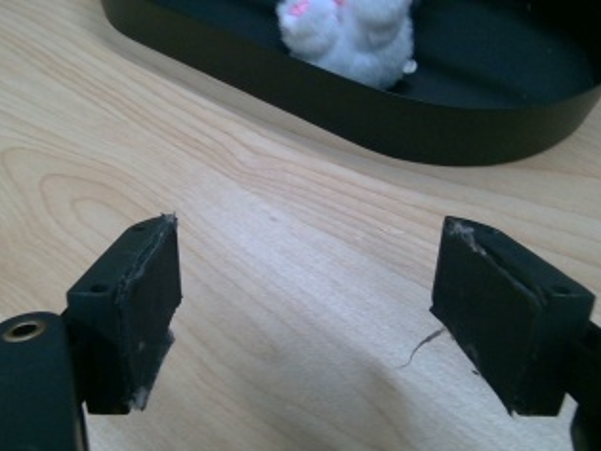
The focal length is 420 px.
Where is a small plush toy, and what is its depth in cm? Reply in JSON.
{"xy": [350, 35], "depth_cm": 16.2}
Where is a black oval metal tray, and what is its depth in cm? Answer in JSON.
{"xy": [519, 60], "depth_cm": 20.9}
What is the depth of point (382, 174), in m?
0.170
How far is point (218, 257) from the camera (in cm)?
15.0
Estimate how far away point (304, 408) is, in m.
0.119
